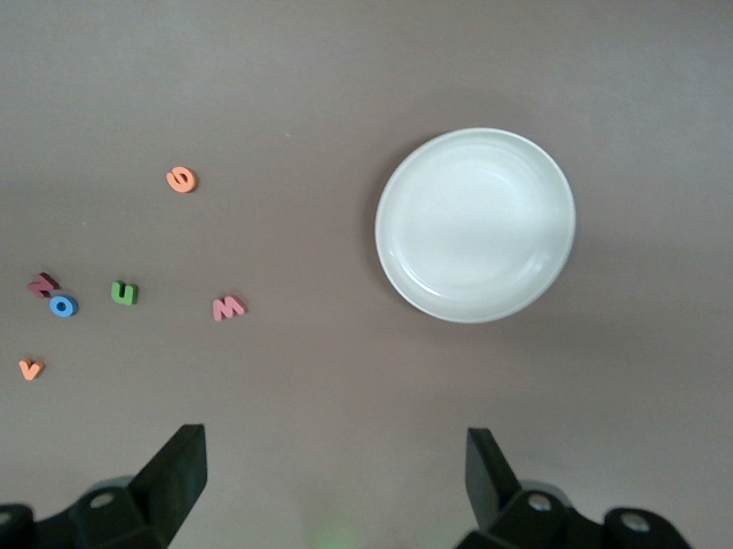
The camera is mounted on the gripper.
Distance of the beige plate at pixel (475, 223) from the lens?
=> 0.460 m
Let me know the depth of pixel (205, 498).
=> 0.588 m
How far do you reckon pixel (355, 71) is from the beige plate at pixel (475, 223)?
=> 0.191 m
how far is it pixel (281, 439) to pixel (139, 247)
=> 0.285 m
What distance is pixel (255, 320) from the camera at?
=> 0.503 m
